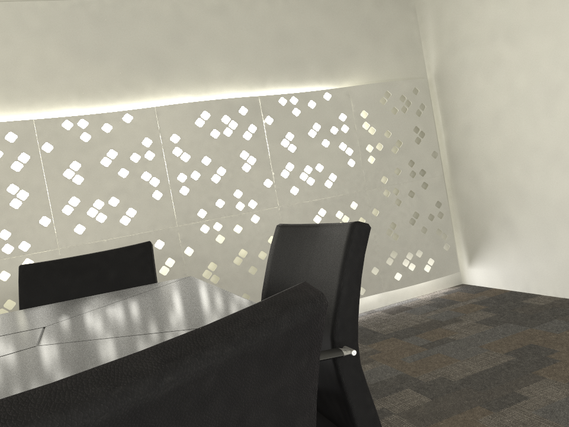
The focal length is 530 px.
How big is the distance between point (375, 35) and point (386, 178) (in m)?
0.94

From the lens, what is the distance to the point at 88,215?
2671 millimetres

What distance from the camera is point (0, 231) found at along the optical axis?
2548mm

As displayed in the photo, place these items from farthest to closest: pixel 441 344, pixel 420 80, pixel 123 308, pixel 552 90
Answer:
pixel 420 80
pixel 552 90
pixel 441 344
pixel 123 308

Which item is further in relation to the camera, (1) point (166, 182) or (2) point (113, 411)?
(1) point (166, 182)

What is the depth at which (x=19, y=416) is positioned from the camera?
26 centimetres

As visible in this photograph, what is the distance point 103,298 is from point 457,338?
5.91 ft

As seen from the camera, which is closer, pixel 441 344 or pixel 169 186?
pixel 441 344

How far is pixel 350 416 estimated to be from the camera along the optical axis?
94 cm

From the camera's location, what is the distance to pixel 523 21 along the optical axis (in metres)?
2.76

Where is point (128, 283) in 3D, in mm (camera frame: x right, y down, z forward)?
(-488, 218, 1646)

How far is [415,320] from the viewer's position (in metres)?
2.93

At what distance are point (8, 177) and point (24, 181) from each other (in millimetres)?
72

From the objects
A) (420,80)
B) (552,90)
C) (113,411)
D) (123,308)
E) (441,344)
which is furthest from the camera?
(420,80)

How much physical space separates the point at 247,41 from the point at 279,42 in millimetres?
203

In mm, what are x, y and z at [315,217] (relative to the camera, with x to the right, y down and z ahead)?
(192, 25, 3215)

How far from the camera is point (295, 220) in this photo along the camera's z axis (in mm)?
3083

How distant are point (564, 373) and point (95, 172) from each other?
2.29m

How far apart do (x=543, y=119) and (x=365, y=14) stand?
1.32 metres

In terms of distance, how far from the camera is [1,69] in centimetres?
262

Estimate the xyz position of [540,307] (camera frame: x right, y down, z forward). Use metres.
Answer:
(1.35, 0.49, 2.76)

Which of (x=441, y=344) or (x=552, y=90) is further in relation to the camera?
(x=552, y=90)

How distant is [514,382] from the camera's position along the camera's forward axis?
1.92m
